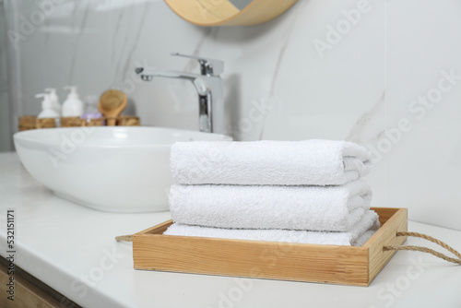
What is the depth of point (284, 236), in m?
0.660
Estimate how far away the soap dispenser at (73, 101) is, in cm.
174.3
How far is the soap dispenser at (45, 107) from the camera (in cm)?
178.5
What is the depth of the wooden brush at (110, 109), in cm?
169.9
